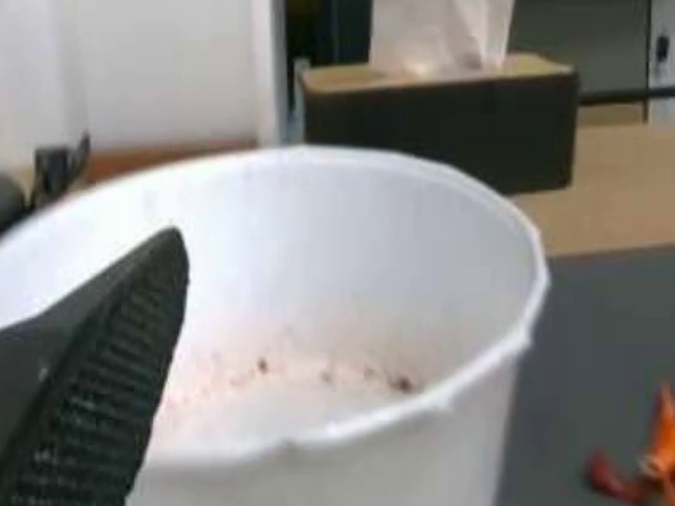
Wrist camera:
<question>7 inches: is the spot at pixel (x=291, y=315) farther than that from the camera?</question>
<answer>Yes.</answer>
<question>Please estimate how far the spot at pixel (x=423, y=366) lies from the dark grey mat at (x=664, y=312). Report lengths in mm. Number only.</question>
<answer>179</answer>
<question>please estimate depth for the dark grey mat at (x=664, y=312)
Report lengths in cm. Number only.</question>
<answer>47.1</answer>
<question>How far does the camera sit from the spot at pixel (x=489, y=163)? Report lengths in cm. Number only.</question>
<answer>64.8</answer>
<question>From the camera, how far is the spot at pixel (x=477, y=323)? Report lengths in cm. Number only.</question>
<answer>36.5</answer>
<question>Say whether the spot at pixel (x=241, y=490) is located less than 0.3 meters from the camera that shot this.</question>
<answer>Yes.</answer>
